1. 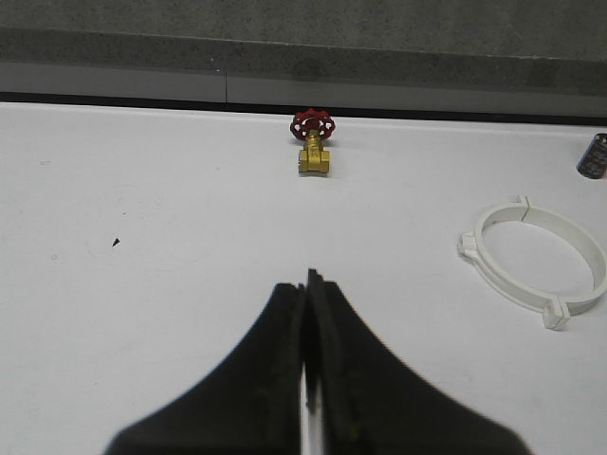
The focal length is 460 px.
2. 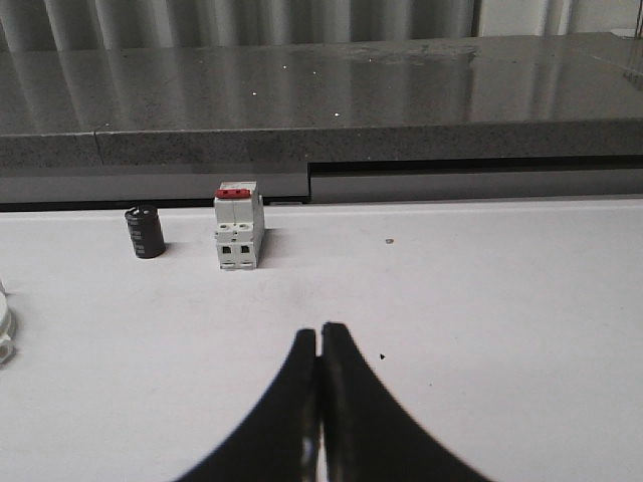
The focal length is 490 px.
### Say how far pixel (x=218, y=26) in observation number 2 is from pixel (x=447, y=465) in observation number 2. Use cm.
Around 106.6 cm.

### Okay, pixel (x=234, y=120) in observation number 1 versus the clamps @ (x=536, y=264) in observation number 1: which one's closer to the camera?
The clamps @ (x=536, y=264) in observation number 1 is the nearer one.

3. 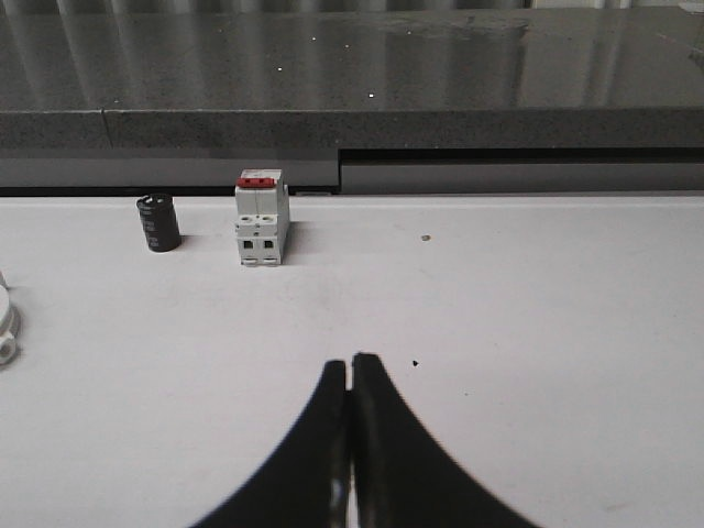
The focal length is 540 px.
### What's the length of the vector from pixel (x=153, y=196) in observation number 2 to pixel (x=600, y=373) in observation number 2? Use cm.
About 48.1 cm apart.

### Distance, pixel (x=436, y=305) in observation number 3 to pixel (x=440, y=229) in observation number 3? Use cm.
11.9 cm

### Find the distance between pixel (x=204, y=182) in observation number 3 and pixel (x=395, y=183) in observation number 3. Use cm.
About 20.6 cm.

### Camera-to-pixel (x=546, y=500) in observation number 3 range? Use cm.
That's 28.1 cm.

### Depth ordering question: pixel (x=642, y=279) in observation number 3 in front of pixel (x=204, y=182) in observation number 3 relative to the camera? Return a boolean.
true

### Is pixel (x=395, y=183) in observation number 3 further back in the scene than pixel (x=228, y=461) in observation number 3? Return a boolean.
true

